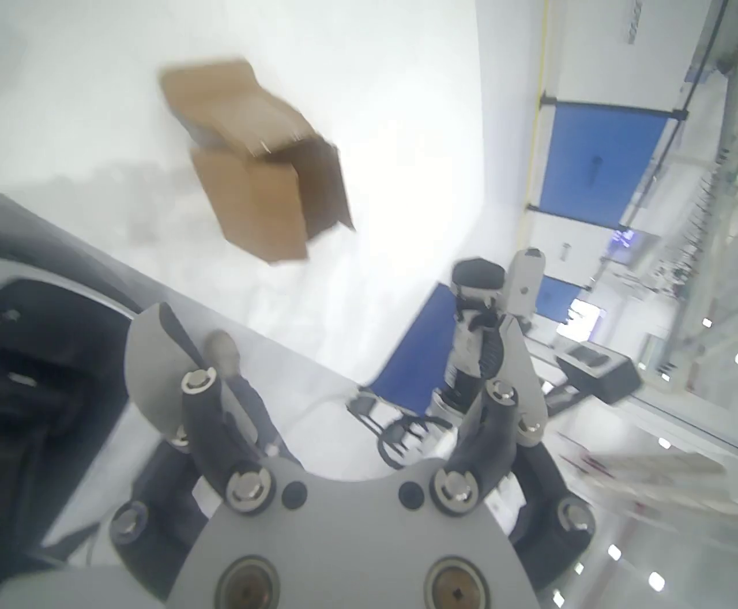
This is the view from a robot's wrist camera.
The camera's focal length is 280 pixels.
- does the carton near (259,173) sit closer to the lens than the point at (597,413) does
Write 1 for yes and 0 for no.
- 1
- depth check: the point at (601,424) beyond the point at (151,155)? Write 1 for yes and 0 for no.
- 1
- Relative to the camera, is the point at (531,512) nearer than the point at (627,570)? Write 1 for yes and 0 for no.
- 1
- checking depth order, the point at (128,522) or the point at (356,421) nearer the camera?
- the point at (128,522)
